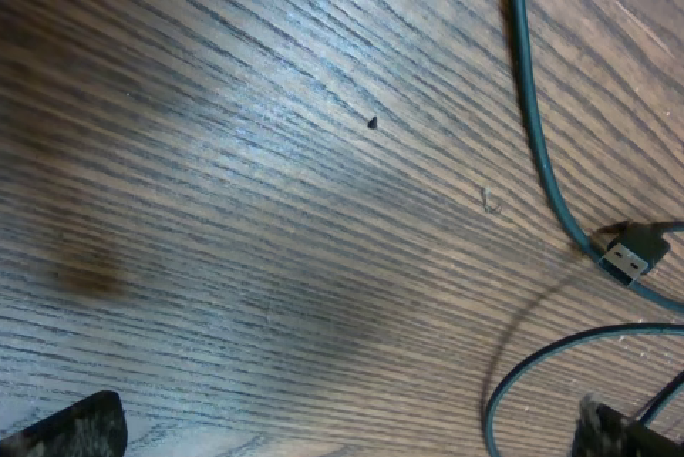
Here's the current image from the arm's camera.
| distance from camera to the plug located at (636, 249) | 15.9 cm |
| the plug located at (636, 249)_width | 1.5 cm |
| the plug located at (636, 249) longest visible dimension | 2.2 cm |
